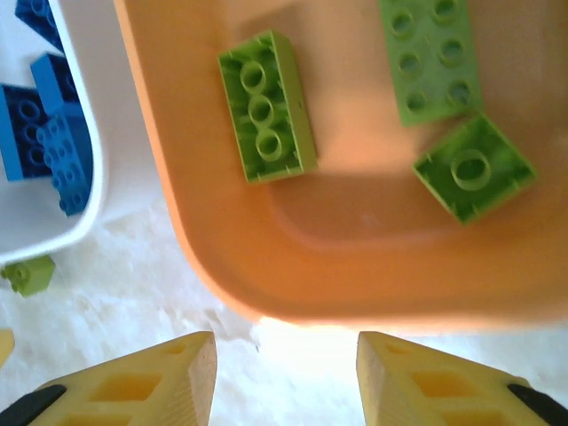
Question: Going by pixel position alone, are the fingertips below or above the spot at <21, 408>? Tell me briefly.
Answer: In the picture, the fingertips are above the spot at <21, 408>.

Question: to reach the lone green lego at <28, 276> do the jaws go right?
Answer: no

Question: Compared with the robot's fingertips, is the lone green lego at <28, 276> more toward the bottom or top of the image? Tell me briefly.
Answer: The lone green lego at <28, 276> is nearer the top of the image than the robot's fingertips.

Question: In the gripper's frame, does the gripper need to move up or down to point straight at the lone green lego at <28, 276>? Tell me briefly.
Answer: The gripper should go down.

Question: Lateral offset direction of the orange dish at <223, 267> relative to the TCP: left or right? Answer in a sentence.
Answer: The side of the gripper that the orange dish at <223, 267> is on is the left.

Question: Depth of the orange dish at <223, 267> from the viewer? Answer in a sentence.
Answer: Relative to the camera, the orange dish at <223, 267> sits at a depth of 0.143 m.

